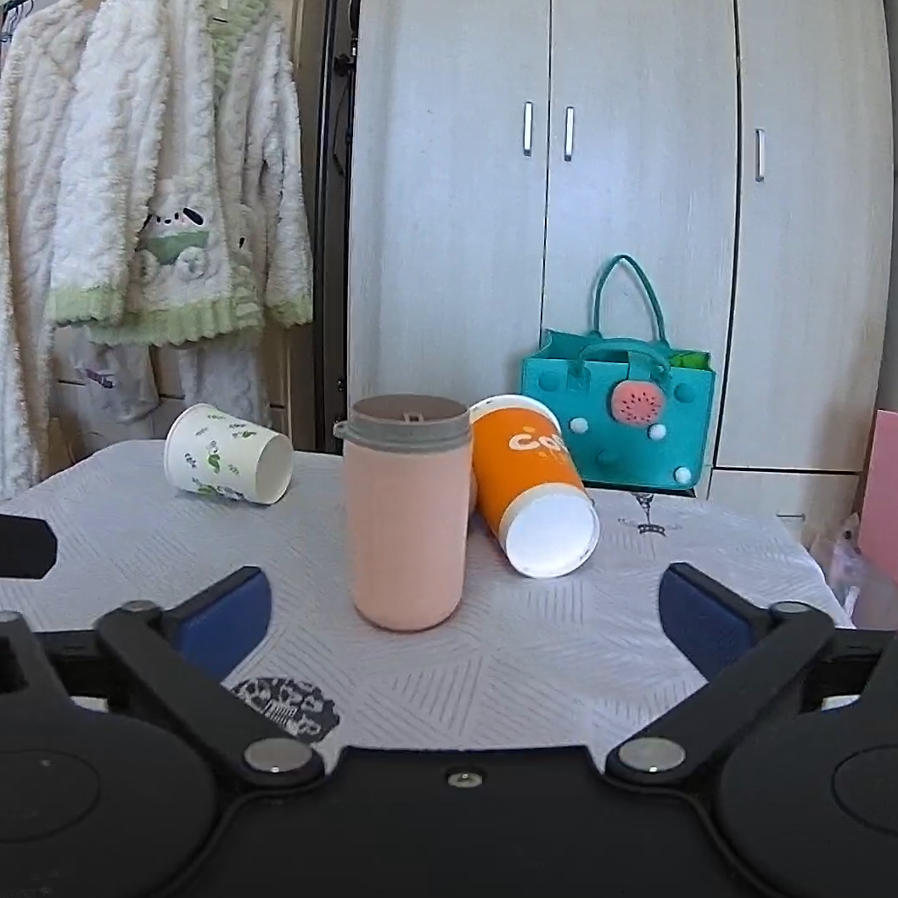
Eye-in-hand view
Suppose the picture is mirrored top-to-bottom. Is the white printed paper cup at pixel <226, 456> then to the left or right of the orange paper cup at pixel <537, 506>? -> Left
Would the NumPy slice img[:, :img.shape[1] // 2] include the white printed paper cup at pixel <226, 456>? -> Yes
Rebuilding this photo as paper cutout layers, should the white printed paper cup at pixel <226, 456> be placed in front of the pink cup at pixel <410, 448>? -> No
